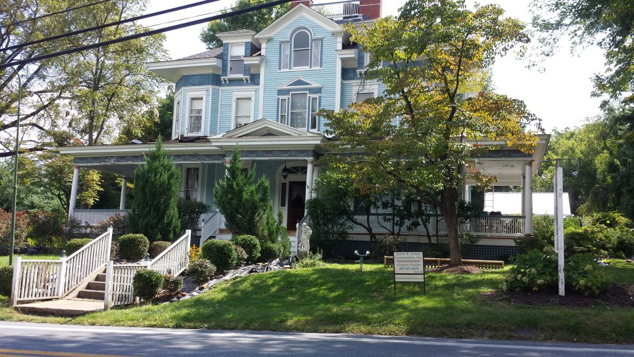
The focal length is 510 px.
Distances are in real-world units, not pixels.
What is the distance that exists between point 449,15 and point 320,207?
8.40 metres

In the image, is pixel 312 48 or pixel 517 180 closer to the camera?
pixel 312 48

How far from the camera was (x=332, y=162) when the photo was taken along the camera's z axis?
15.2 m

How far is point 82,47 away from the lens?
34.8 ft

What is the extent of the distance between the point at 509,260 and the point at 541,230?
7.32 feet

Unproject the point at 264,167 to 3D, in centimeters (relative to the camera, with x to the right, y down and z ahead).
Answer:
(-250, -54, 2428)

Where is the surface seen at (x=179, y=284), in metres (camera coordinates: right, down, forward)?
(-3.60, 2.77, 13.52)

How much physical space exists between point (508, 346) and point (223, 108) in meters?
20.0

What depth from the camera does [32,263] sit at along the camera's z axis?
42.1ft

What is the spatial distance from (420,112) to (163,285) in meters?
8.41

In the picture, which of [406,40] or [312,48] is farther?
[312,48]

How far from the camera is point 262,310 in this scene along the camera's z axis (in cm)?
1102

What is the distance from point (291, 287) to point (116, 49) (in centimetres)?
2586

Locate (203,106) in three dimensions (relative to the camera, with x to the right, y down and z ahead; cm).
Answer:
(-565, -356, 2559)

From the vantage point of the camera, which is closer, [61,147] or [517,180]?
[61,147]

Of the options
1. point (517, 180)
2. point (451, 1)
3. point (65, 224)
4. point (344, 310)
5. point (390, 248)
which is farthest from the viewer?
point (517, 180)

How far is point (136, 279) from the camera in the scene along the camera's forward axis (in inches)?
501

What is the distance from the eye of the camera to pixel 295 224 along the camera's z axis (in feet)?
79.1

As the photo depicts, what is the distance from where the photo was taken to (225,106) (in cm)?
2558

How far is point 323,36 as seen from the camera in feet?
80.1

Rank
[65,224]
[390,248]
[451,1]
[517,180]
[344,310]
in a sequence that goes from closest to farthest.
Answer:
[344,310], [451,1], [390,248], [65,224], [517,180]

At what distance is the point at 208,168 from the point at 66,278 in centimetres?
1190

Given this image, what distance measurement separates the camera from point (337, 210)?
1898 cm
